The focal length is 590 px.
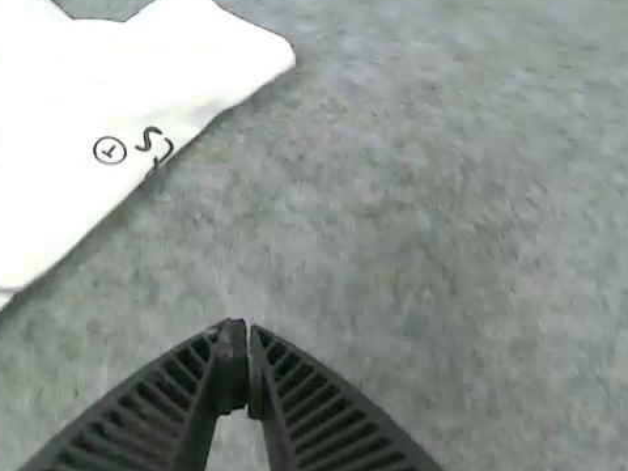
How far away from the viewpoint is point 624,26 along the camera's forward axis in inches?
12.13

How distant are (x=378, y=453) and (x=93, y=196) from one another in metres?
0.173

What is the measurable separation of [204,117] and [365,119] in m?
0.070

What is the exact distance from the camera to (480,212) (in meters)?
0.262

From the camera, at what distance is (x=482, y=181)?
0.870 feet

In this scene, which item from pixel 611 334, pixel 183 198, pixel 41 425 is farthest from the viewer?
pixel 611 334

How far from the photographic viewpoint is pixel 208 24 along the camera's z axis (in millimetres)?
256

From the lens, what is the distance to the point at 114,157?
9.11 inches

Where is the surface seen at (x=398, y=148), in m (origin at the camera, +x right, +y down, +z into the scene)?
(0.037, -0.038, 0.260)

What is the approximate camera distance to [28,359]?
8.16 inches

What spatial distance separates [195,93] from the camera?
0.246 m

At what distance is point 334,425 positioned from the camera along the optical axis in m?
0.096

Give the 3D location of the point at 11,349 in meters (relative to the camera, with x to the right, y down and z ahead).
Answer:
(-0.108, 0.041, 0.207)

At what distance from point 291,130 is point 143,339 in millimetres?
105

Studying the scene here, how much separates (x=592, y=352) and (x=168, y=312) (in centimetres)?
17.9

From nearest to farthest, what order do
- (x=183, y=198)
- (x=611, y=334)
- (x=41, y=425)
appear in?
(x=41, y=425) → (x=183, y=198) → (x=611, y=334)

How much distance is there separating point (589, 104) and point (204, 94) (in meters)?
0.182

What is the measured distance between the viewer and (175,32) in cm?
25.1

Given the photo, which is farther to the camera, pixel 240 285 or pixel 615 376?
pixel 615 376

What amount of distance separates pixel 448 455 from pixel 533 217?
0.358 ft

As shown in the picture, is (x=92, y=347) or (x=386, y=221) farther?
(x=386, y=221)

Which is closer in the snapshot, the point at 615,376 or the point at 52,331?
the point at 52,331

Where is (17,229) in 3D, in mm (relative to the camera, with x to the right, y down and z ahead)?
(-111, -2, 216)
